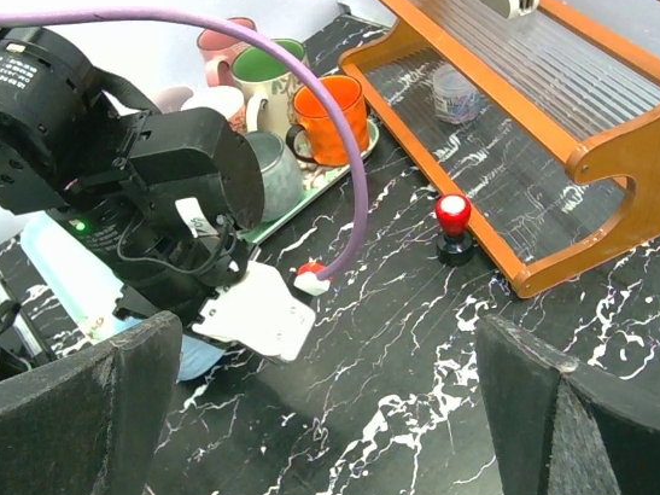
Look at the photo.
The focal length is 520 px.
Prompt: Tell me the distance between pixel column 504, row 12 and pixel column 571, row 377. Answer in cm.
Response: Approx. 55.3 cm.

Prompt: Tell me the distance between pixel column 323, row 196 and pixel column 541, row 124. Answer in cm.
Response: Approx. 30.2 cm.

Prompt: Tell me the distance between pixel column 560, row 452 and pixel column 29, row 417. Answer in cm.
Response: Approx. 8.7 cm.

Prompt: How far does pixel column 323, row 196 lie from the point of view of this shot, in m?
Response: Approx. 0.670 m.

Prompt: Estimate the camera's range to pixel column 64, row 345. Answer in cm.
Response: Approx. 61.0 cm.

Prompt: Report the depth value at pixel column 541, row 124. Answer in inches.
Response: Approx. 17.1 in.

